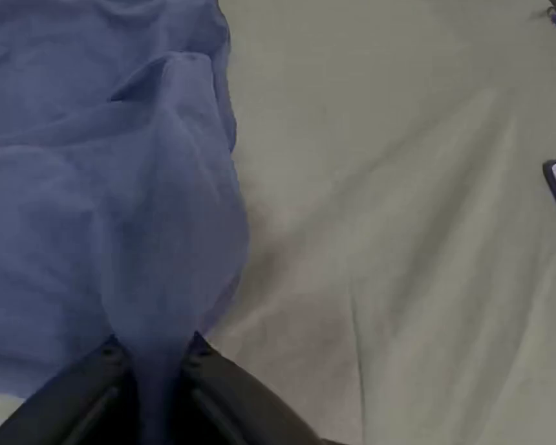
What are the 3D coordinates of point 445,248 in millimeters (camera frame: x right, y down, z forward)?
(97, 17, 204)

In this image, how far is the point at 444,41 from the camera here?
316 mm

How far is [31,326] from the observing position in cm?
14.0

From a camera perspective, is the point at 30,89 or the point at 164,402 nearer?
the point at 164,402

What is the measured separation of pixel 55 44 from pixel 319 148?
19.8cm

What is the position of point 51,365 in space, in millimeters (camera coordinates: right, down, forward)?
(-97, 70, 138)

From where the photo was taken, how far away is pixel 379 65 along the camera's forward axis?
0.901 ft

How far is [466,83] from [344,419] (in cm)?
27.4

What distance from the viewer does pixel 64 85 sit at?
0.19m

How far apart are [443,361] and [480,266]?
2.45 inches

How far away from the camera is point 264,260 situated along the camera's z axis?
0.588 ft

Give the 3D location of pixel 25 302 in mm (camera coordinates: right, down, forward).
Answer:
(-115, 42, 143)

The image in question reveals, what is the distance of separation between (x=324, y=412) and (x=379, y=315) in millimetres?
52

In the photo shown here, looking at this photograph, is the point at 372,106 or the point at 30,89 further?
the point at 372,106

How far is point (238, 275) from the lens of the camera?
17.0 cm

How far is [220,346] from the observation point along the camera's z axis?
0.511ft

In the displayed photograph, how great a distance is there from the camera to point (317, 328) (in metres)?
0.17

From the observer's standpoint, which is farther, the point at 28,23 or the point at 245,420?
the point at 28,23

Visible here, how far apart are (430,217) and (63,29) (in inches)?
11.06

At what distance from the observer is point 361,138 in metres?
0.23

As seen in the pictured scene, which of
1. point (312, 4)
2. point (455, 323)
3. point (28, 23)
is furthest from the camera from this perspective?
point (312, 4)

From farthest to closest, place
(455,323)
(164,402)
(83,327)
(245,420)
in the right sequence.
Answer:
(455,323)
(83,327)
(164,402)
(245,420)

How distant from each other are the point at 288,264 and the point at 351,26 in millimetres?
233
